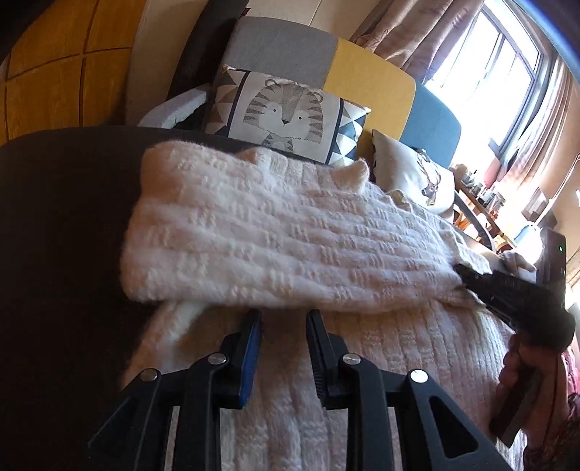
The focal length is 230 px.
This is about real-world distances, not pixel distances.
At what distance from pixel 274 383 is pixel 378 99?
932 millimetres

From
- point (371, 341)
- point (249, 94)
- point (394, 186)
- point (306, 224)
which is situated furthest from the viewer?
point (394, 186)

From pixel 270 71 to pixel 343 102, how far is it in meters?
0.273

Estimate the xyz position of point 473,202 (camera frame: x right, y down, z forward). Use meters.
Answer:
(1.137, -0.233, 1.058)

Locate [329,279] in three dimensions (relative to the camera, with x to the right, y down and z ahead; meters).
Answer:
(0.025, 0.027, 0.140)

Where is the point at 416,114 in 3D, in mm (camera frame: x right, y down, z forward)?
(534, -524, 755)

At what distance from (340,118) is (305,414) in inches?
29.56

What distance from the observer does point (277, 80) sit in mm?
602

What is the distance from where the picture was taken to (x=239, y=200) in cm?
15.2

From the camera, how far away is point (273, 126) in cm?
62.4

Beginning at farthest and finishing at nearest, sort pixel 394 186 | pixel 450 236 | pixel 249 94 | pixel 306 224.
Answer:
pixel 394 186 > pixel 249 94 > pixel 450 236 > pixel 306 224

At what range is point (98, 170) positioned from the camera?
0.579 feet

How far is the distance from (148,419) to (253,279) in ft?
0.289

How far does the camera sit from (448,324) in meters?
0.160

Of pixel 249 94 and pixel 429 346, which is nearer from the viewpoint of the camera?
pixel 429 346

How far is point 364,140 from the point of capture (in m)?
0.766

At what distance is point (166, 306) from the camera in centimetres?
10.4

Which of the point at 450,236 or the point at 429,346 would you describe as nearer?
the point at 429,346

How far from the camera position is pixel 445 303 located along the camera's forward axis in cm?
18.0

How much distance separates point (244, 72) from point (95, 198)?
2.120ft

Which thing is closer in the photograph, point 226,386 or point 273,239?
point 226,386

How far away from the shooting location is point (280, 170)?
21.6cm

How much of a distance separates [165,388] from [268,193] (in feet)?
0.486
